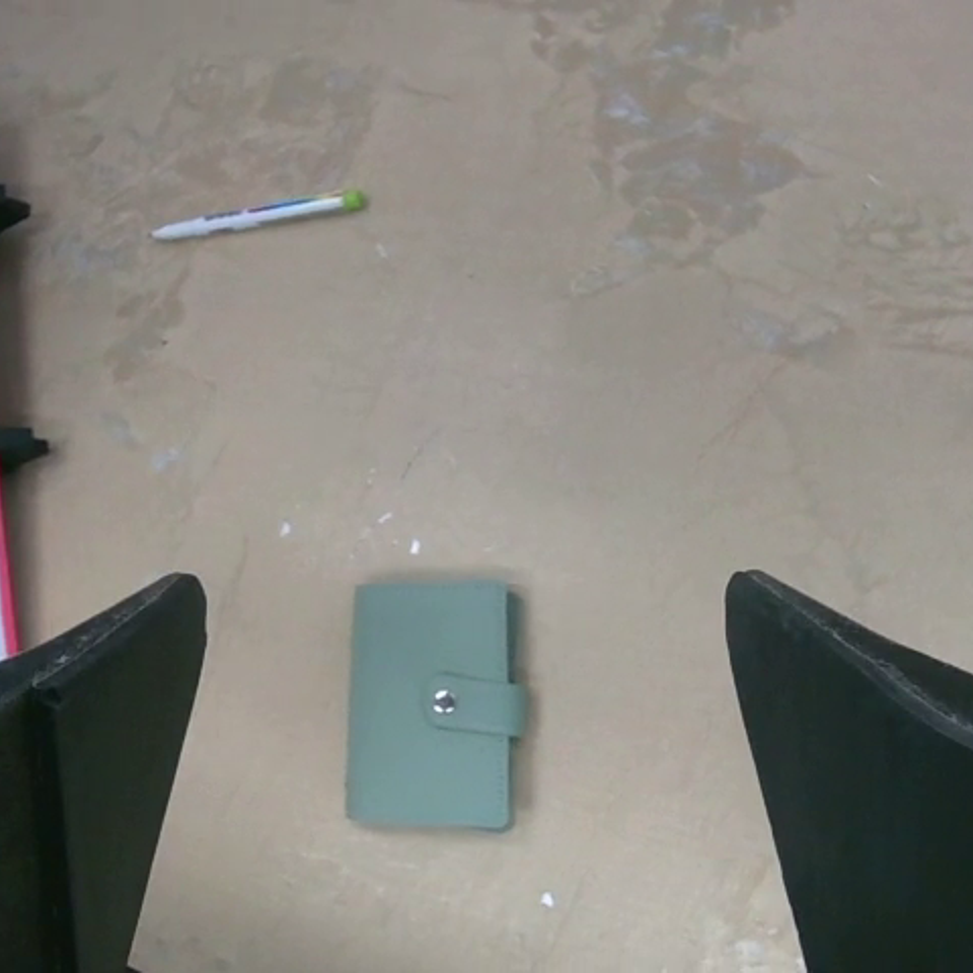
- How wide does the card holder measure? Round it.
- roughly 8 cm
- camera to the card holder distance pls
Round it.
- roughly 38 cm
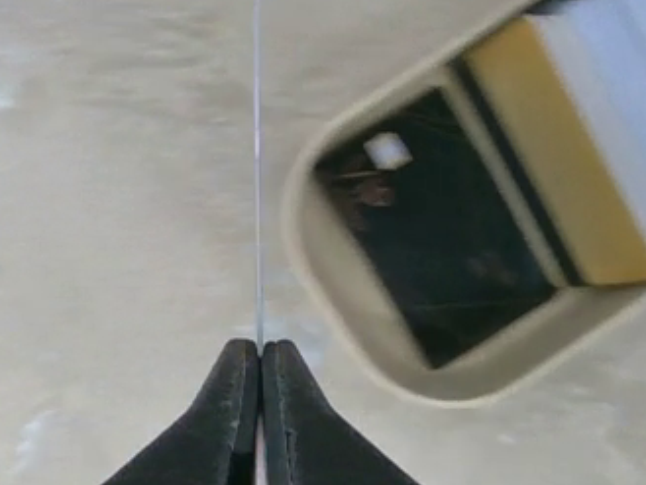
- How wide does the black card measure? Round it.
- roughly 5 cm
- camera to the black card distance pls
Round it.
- roughly 30 cm
